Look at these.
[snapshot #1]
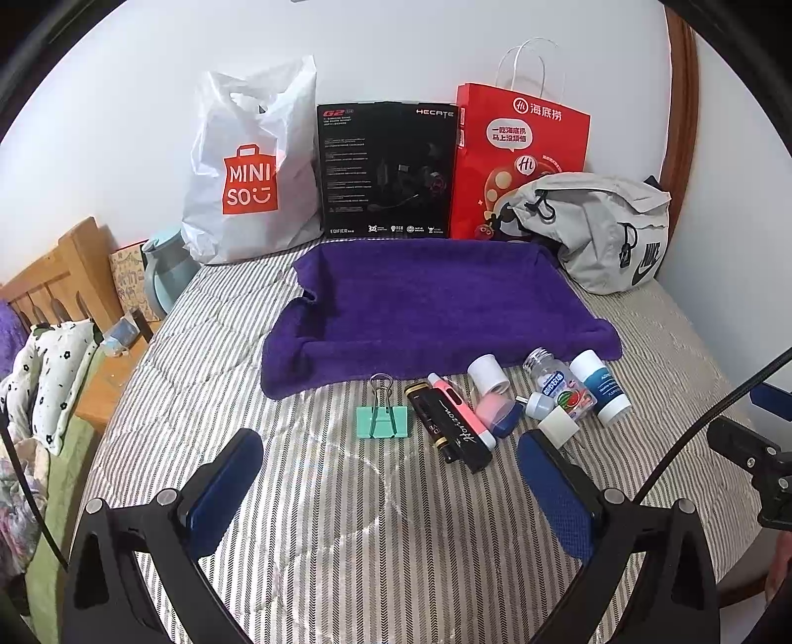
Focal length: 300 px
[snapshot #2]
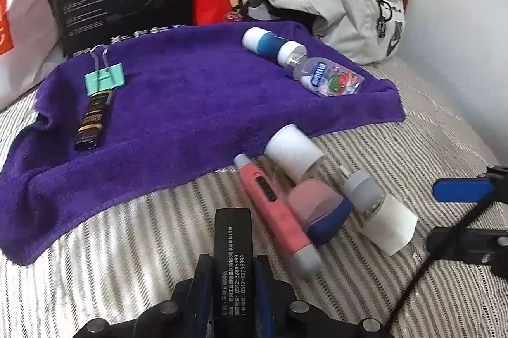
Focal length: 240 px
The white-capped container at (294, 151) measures 0.035 metres across.
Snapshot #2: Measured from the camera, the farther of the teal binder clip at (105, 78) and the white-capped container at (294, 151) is the teal binder clip.
